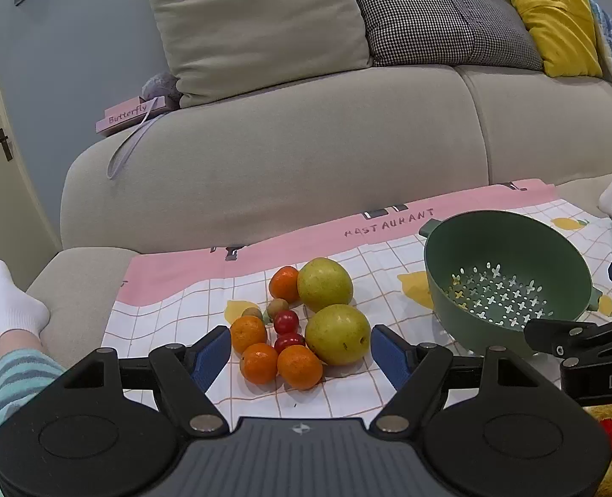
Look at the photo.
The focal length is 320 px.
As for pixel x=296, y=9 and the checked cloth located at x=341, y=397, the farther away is pixel x=296, y=9.
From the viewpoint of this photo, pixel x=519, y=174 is 580 millimetres away.
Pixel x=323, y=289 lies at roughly 351 millimetres from the camera.
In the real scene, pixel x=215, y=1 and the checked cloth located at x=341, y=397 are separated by 692 millimetres, point to point.
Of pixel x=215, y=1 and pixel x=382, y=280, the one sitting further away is pixel x=215, y=1.
